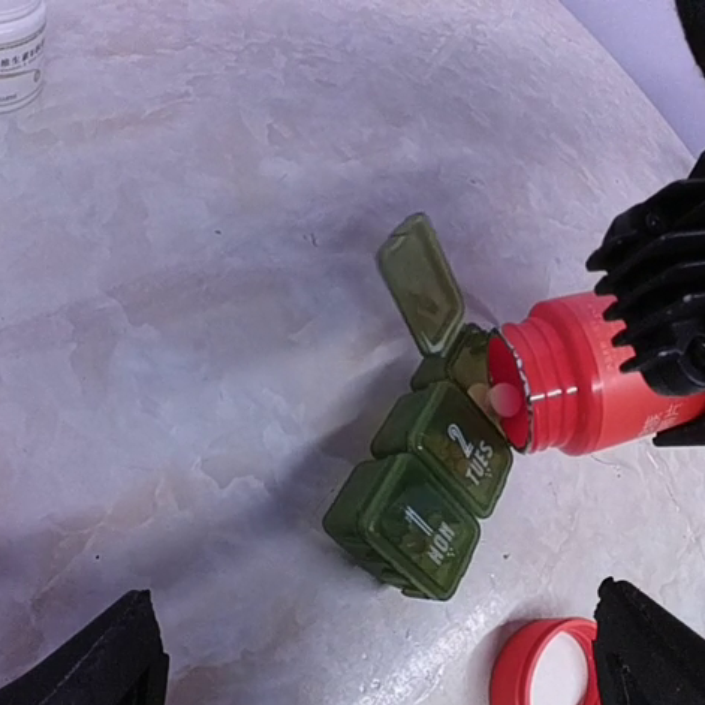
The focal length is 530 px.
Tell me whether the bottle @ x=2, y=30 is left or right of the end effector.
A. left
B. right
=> A
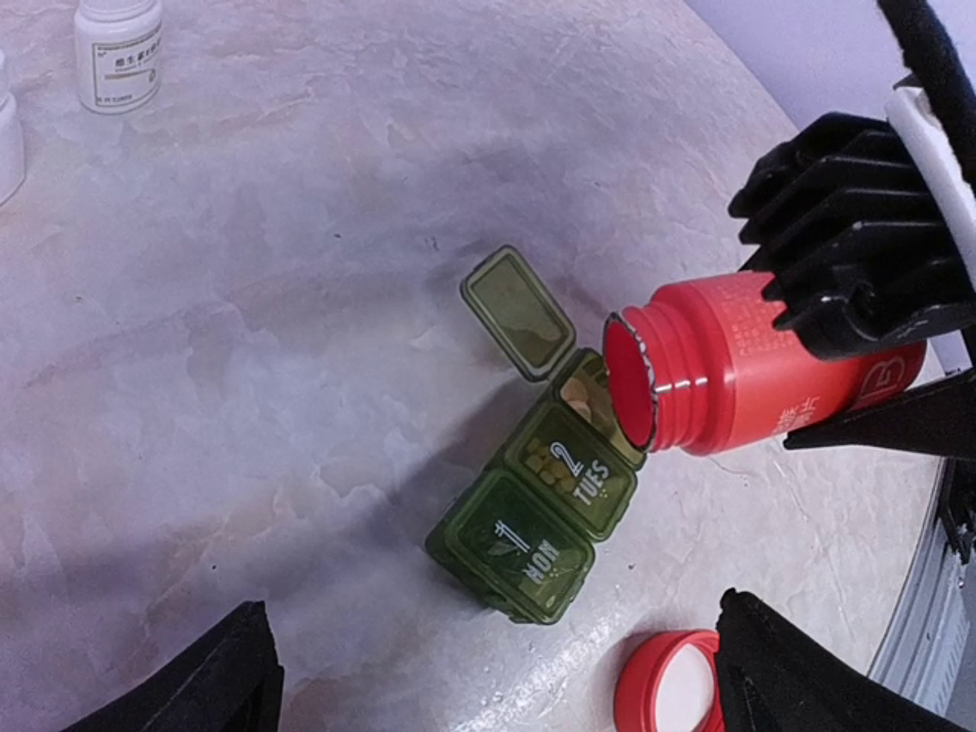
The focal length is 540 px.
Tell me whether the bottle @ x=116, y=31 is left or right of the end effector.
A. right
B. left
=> B
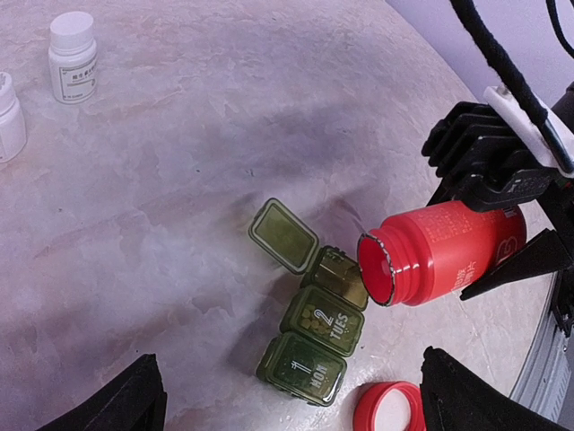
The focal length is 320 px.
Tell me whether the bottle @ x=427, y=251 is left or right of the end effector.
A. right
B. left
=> A
